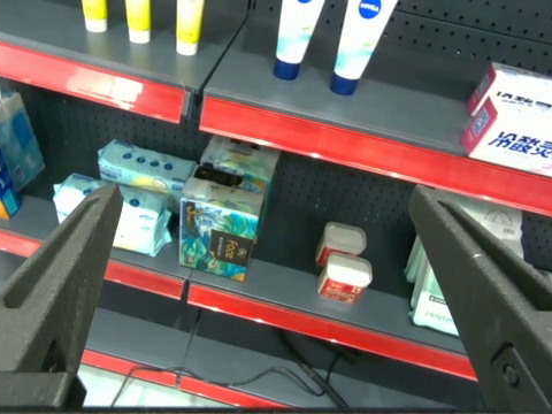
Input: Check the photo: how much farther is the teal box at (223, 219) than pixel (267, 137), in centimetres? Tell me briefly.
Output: Just about 16.9 centimetres.
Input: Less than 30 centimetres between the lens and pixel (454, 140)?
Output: No.
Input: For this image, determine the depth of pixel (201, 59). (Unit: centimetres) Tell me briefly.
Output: It's roughly 49.3 centimetres from the lens.
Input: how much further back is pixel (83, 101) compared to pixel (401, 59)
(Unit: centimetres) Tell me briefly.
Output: About 17.6 centimetres further away.
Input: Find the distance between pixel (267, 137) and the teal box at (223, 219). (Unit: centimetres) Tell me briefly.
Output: Just about 21.1 centimetres.
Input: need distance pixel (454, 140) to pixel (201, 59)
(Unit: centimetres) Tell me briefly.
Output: roughly 33.0 centimetres
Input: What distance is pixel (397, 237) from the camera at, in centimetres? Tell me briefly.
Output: I'd say 92.0 centimetres.
